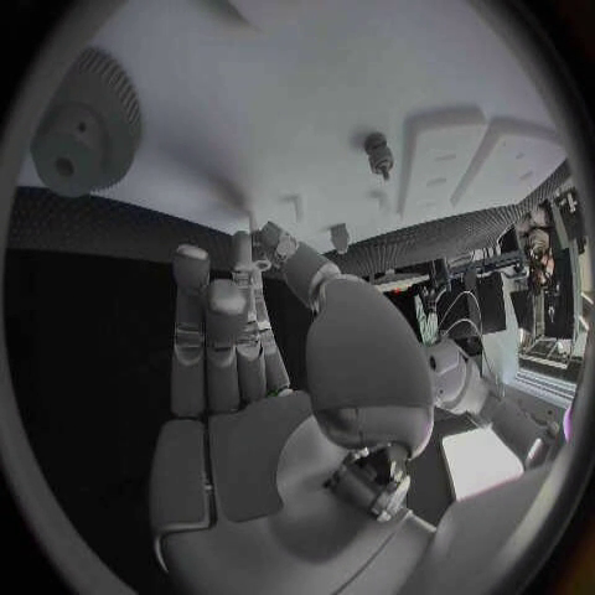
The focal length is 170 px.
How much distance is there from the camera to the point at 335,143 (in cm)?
7.8

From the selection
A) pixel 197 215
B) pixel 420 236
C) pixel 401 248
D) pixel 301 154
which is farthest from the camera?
pixel 401 248

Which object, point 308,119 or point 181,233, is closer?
point 308,119

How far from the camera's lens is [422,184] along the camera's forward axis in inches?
3.93

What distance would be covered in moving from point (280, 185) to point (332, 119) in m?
0.053

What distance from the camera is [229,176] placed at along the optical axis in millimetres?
91

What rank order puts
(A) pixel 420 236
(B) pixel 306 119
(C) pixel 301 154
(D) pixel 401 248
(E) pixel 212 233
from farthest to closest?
(D) pixel 401 248
(A) pixel 420 236
(E) pixel 212 233
(C) pixel 301 154
(B) pixel 306 119

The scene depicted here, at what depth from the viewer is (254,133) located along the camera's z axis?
0.067m

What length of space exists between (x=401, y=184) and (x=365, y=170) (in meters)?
0.042

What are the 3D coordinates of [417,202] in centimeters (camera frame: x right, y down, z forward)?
(12.5, -7.6, 13.0)

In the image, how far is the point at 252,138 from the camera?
0.226ft

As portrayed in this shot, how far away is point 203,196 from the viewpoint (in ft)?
0.333

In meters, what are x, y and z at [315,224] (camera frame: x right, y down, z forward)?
(0.025, -0.063, 0.175)

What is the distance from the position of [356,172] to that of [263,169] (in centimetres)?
6.5

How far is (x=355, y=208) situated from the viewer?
149 mm

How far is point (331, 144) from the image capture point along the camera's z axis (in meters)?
0.078

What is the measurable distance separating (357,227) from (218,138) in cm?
17.4

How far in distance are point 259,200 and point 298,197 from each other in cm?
3.0

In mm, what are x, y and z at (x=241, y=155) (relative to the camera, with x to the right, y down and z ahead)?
(-29, -63, 78)

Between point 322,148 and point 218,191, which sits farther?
point 218,191

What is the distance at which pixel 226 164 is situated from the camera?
8.1cm

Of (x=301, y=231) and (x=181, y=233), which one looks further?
(x=301, y=231)

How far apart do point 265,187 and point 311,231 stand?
9.0cm
